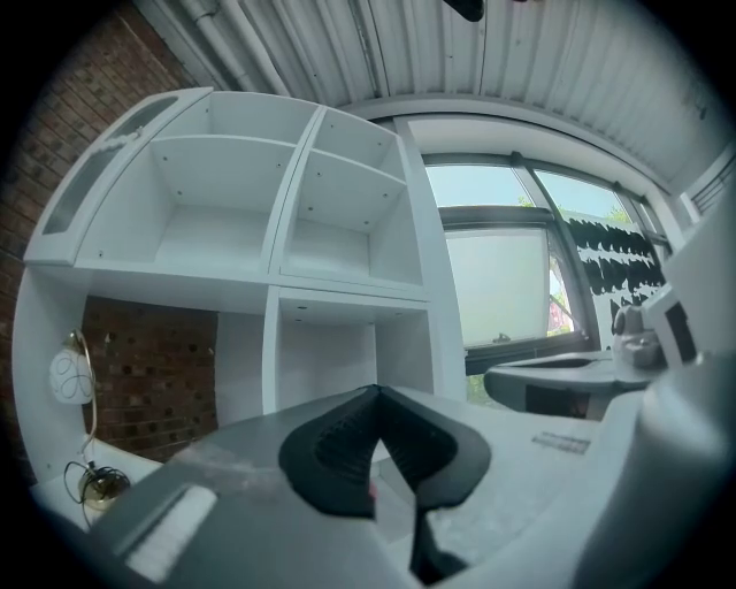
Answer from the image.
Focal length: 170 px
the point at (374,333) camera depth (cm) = 49.6
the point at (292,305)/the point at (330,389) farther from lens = point at (330,389)
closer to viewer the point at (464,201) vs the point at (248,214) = point at (248,214)
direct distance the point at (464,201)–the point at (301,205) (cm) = 108.4
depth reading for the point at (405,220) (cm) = 39.9
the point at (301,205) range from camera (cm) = 44.5
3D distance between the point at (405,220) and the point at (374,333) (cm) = 31.7
